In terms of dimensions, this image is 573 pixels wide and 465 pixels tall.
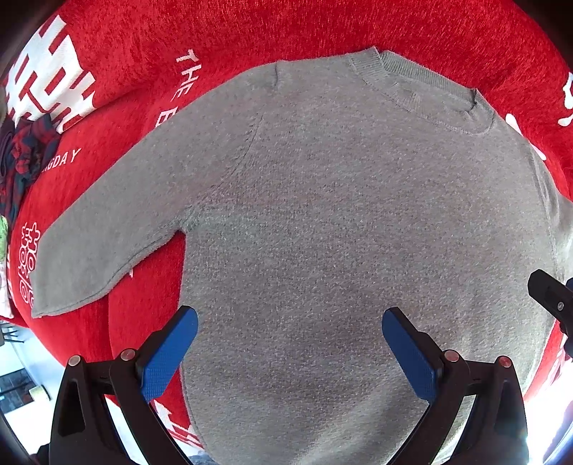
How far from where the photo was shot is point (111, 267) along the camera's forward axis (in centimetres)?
23.8

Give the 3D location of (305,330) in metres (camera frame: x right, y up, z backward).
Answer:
(0.017, -0.082, -0.199)

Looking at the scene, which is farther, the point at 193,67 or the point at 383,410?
the point at 193,67

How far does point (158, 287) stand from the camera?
0.760 feet

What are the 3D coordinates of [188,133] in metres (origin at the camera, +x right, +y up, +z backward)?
(-0.130, 0.144, -0.243)

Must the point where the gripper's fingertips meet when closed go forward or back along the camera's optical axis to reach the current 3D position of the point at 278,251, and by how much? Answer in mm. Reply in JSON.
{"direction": "forward", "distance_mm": 82}

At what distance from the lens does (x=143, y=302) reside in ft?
0.764

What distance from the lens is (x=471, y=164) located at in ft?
0.686

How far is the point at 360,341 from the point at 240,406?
0.149 meters

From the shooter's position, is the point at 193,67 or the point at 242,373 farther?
the point at 193,67

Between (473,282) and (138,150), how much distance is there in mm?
476

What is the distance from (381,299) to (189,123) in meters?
0.314

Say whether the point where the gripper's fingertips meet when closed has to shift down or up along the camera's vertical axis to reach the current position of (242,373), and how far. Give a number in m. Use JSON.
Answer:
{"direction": "down", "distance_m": 0.098}

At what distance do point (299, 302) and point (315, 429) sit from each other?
0.153 metres

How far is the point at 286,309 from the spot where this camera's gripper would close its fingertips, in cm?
7.8

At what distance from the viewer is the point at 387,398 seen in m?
0.178

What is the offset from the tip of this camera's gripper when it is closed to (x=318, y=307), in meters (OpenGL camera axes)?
(0.029, -0.025, -0.071)

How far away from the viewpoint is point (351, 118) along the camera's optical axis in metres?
0.230

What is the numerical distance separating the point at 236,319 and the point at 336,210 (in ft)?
0.478

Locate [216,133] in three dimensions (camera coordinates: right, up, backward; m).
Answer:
(-0.088, 0.136, -0.239)

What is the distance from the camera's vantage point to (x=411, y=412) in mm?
170

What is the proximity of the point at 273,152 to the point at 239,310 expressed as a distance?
0.555 feet

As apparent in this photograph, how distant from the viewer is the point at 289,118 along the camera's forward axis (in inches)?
9.23

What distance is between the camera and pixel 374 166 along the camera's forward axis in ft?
0.719
